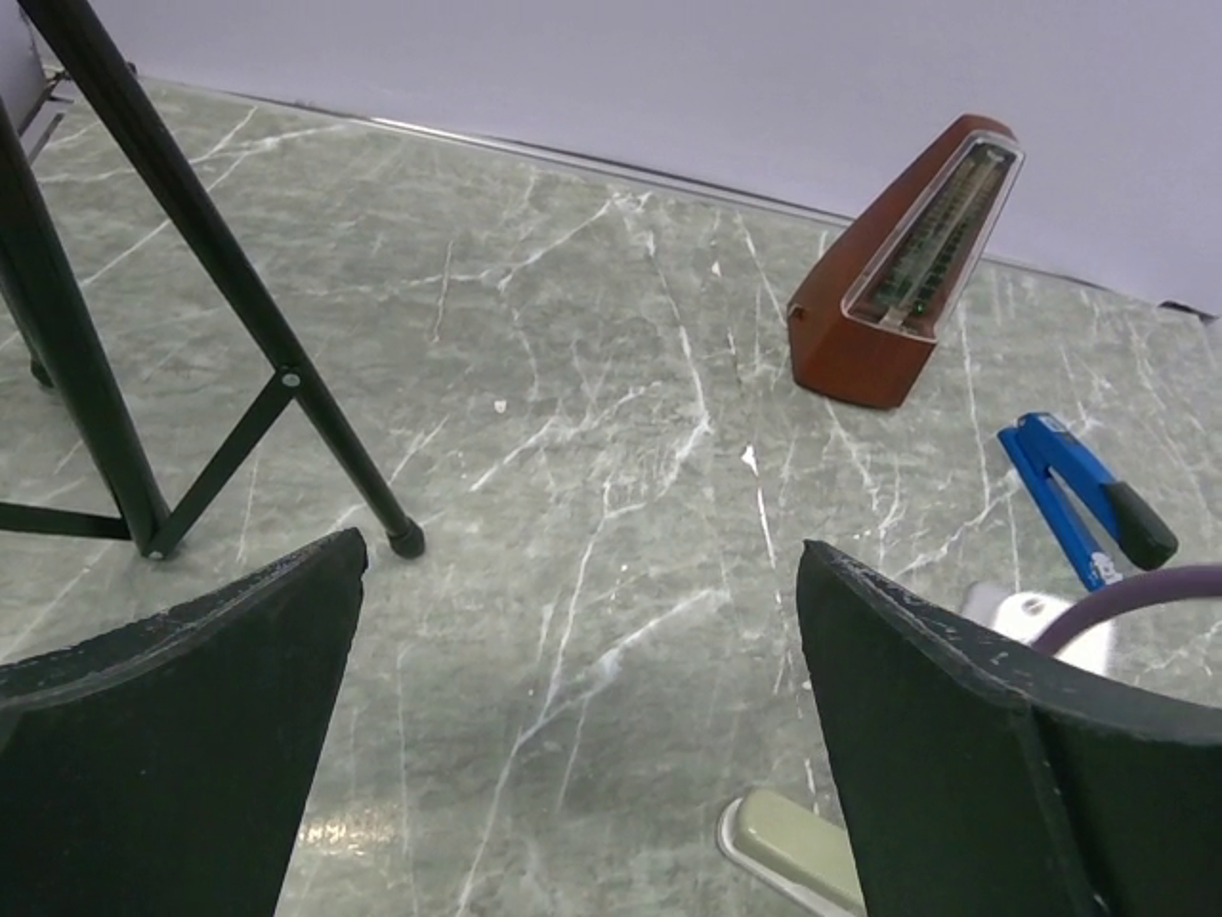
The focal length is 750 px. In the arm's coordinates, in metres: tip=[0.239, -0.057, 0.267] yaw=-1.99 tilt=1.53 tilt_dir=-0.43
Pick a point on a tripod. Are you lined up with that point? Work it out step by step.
Tripod: pixel (41, 287)
Going straight down, the gripper lands at: (437, 817)
Error right in the image ≈ -0.159 m
Error up in the image ≈ 0.104 m
Image right, in the arm's axes = (cos(yaw), sin(yaw)) = (cos(-1.99), sin(-1.99)) = (-0.407, -0.913)
Image up, in the arm's axes = (-sin(yaw), cos(yaw)) = (0.913, -0.407)
Move = error right × image right + error up × image up = -0.159 × (-0.407, -0.913) + 0.104 × (0.913, -0.407) = (0.160, 0.103) m
Goal = tip + move = (0.239, -0.057) + (0.160, 0.103) = (0.399, 0.046) m
Length of the move = √(0.160² + 0.103²) = 0.190 m
Lined up (within 0.02 m)? 0.190 ≥ 0.02, so no
